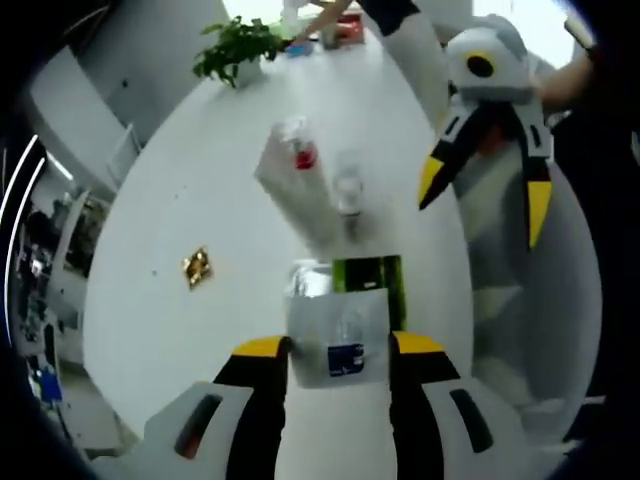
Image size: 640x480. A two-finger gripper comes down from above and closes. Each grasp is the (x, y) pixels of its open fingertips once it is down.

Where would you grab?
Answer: [[331, 196], [367, 193]]

